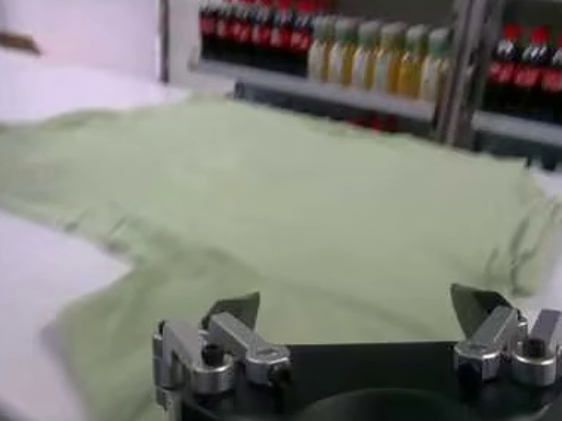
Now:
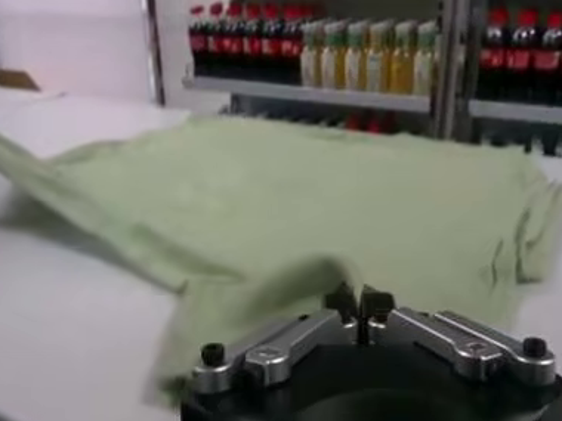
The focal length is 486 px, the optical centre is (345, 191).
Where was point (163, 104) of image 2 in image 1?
[165, 83]
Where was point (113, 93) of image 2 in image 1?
[116, 69]
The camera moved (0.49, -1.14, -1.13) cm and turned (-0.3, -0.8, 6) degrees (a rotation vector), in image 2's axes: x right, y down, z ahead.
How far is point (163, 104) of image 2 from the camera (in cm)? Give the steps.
Match in image 1: (165, 83)
Lens distortion: small
With the camera's turn undone = (165, 83) rotated by (0.3, 0.8, -6) degrees = (162, 100)
Parallax in y = 100 - 104 = -4 px, too small to triangulate
Estimated depth ≈ 250.9 cm
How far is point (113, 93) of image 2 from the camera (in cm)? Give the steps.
Match in image 1: (116, 69)
Lens distortion: small
With the camera's turn undone = (116, 69) rotated by (0.3, 0.8, -6) degrees = (112, 91)
Parallax in y = 91 - 93 = -2 px, too small to triangulate
Estimated depth ≈ 259.0 cm
